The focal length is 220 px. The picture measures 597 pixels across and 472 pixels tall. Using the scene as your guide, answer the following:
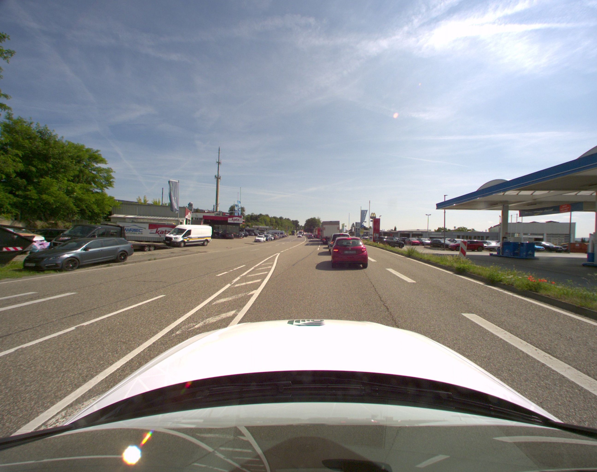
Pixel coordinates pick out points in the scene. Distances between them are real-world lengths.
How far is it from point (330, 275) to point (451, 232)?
7967 cm

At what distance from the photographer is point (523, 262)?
15.4m

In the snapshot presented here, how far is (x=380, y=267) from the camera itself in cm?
1048

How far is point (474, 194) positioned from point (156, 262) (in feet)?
83.0

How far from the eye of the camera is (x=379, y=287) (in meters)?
6.44

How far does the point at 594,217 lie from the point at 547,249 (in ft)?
88.0

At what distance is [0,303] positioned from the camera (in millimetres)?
5367

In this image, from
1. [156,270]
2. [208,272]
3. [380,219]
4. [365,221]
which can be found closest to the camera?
[208,272]

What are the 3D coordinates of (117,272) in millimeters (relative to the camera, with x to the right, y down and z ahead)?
(-8153, 1666, 9832)

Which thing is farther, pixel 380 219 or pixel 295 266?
pixel 380 219

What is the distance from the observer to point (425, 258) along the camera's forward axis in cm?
1290

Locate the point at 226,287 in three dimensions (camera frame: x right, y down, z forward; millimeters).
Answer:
(-2300, 1580, 6757)

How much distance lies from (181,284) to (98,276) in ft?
15.3

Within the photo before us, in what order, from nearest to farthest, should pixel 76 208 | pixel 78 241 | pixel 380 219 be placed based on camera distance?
pixel 78 241, pixel 76 208, pixel 380 219

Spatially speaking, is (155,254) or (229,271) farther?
(155,254)

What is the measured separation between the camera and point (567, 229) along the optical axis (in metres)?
57.5

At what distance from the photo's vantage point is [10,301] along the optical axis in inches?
221

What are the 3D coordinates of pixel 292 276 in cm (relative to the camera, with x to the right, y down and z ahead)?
(-40, 157, 842)

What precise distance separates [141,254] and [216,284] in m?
14.3

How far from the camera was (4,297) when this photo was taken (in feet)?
19.8

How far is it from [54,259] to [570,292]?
1810 centimetres

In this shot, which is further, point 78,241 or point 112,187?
point 112,187

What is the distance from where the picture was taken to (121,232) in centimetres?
1707
